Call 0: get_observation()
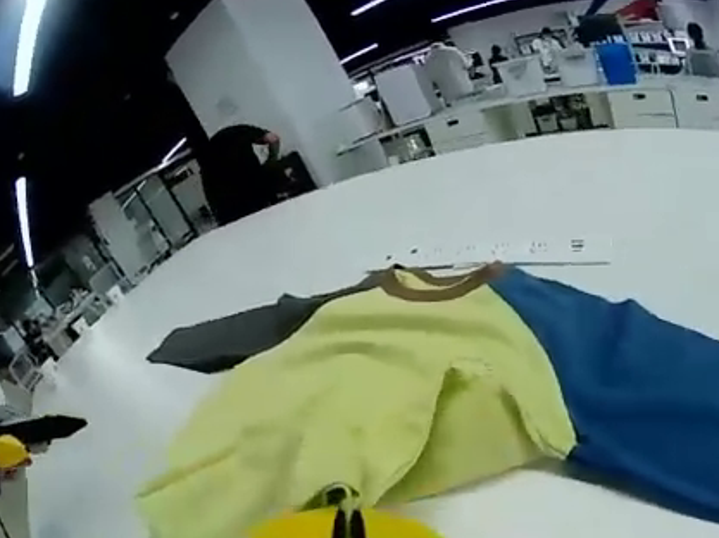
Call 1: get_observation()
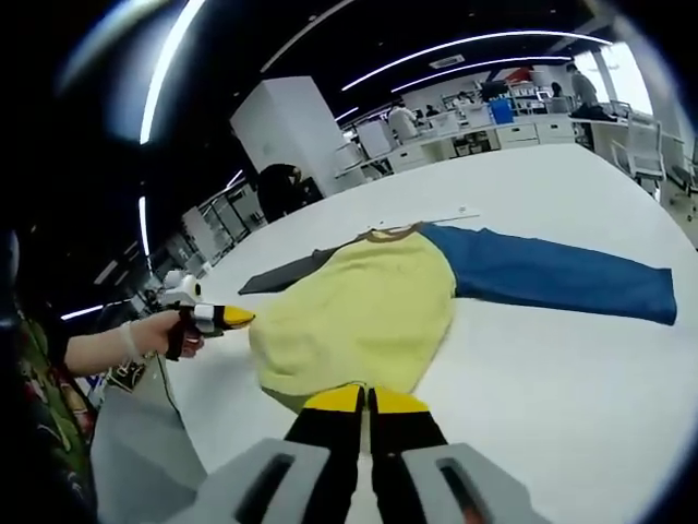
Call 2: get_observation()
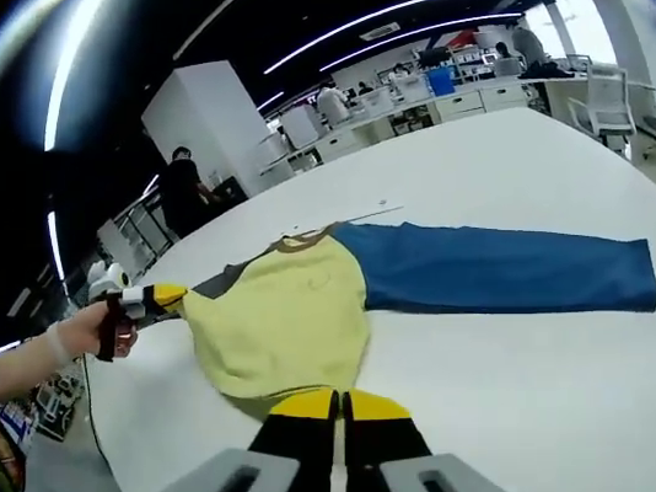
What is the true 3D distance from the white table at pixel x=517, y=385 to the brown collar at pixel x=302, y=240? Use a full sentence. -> A straight line from the white table at pixel x=517, y=385 to the brown collar at pixel x=302, y=240 would be 1.3 feet long.
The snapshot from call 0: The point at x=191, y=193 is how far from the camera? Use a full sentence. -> The distance between the lens and the point at x=191, y=193 is 17.3 feet.
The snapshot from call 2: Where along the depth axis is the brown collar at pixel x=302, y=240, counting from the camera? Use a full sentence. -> The image puts the brown collar at pixel x=302, y=240 at a depth of 1.5 feet.
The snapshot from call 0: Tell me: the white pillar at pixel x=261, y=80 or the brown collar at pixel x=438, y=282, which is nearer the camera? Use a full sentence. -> Of the white pillar at pixel x=261, y=80 and the brown collar at pixel x=438, y=282, the one in front from the camera's view is the brown collar.
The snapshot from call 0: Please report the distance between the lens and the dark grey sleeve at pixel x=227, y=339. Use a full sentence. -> The dark grey sleeve at pixel x=227, y=339 sits 1.5 feet from the camera.
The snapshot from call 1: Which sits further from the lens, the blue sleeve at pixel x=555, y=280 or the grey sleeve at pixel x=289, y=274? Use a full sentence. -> Looking at the grey sleeve at pixel x=289, y=274 and the blue sleeve at pixel x=555, y=280, the one further back is the grey sleeve.
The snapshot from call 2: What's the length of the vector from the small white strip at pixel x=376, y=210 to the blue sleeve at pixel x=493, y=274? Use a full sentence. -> A straight line from the small white strip at pixel x=376, y=210 to the blue sleeve at pixel x=493, y=274 would be 0.9 feet long.
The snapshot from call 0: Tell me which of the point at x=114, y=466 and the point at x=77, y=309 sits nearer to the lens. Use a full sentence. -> In the depth comparison of the point at x=114, y=466 and the point at x=77, y=309, the closer one is the point at x=114, y=466.
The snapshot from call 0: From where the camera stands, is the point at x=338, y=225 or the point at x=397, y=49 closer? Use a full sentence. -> Between the point at x=338, y=225 and the point at x=397, y=49, the one closer to the camera is the point at x=338, y=225.
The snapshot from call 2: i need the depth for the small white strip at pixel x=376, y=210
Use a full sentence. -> Looking through the camera, the small white strip at pixel x=376, y=210 is about 1.4 feet away.
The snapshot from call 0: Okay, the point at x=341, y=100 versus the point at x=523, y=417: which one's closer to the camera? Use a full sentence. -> Out of the point at x=341, y=100 and the point at x=523, y=417, closest to the camera is the point at x=523, y=417.
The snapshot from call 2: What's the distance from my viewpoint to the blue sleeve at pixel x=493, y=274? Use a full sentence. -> The blue sleeve at pixel x=493, y=274 has a depth from the camera of 0.7 feet.
